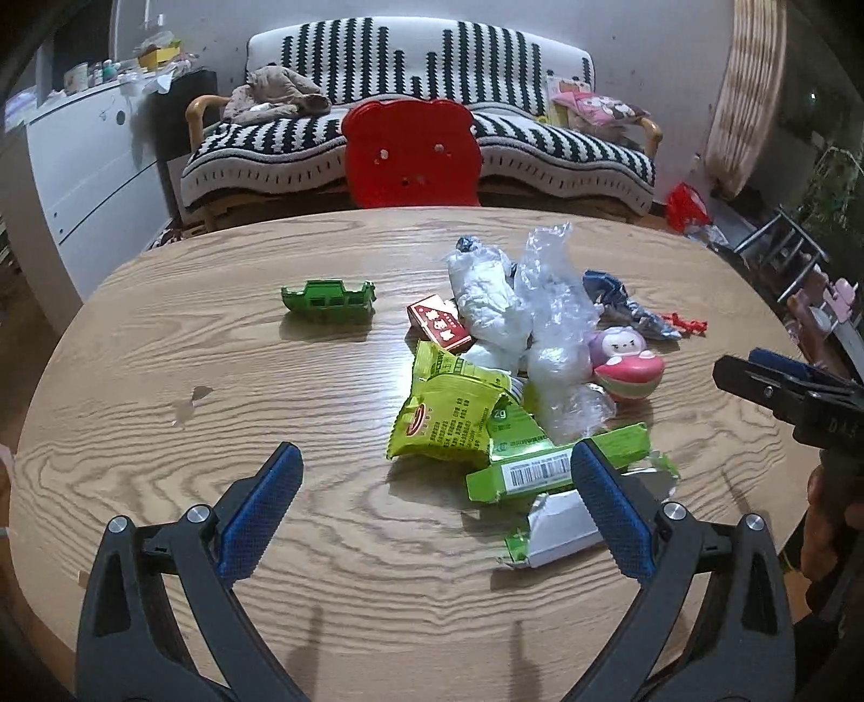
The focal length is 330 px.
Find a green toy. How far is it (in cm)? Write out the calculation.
Location: (325, 301)
Edge pixels: (328, 279), (328, 322)
Span in pixels = 322 - 279 = 43 px
Actual span: about 3.5 cm
Distance = focal length * actual span / span in pixels = 330 * 3.5 / 43 = 26.9 cm
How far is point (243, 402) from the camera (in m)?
0.21
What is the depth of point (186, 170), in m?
0.70
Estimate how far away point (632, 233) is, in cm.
47.0
